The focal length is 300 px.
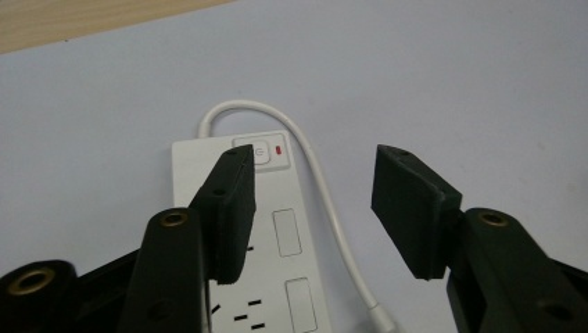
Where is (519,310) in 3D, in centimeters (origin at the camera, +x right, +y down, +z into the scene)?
(3.8, 2.4, 4.9)

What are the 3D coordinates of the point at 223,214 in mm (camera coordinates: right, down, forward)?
(-17, 12, 76)

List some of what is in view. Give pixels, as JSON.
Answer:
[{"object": "white cord", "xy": [315, 172]}]

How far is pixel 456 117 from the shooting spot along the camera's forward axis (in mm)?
280

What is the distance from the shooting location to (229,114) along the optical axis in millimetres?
254

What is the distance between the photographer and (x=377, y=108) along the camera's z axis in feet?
0.903

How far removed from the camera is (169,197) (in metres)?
0.220

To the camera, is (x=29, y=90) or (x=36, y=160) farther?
(x=29, y=90)

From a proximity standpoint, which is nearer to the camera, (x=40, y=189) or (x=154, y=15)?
(x=40, y=189)

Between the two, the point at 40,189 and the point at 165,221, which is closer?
the point at 165,221

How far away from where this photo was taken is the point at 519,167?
0.263 m

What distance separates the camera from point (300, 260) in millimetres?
189

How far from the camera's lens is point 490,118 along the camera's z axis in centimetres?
28.3

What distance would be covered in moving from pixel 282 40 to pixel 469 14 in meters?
0.229

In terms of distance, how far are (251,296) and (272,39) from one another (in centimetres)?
23.5

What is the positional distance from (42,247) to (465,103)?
0.363 metres

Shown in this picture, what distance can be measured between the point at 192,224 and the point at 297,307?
130 mm

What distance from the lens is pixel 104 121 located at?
239 mm
